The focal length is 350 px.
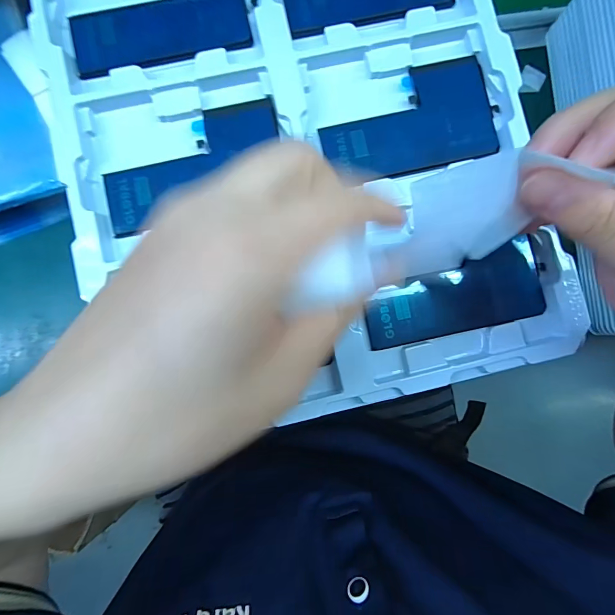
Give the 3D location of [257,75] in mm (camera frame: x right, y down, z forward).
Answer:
(-30, -144, 217)

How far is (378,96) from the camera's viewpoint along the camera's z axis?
8.60 inches

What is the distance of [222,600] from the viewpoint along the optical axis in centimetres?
20.0

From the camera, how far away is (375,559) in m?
0.206

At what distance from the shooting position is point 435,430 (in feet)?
1.395

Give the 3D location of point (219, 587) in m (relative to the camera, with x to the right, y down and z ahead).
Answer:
(-0.049, 0.159, 0.207)

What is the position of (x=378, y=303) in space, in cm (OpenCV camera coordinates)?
(4.3, -0.3, 21.0)

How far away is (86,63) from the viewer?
0.721ft

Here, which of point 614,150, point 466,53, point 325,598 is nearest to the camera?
point 614,150

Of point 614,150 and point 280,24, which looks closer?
point 614,150

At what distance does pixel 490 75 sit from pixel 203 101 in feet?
0.589

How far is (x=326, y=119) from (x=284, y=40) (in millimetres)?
52

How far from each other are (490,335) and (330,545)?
0.531 feet

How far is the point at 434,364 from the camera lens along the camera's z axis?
0.679ft

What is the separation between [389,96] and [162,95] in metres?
0.141

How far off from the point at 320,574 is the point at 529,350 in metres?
0.177

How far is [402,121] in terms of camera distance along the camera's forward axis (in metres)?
0.217

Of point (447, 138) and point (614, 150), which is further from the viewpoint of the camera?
point (447, 138)

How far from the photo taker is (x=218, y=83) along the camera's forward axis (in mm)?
217

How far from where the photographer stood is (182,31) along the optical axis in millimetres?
222

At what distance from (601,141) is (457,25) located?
0.165 meters

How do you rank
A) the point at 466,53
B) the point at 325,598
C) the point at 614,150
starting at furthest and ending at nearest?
the point at 466,53
the point at 325,598
the point at 614,150
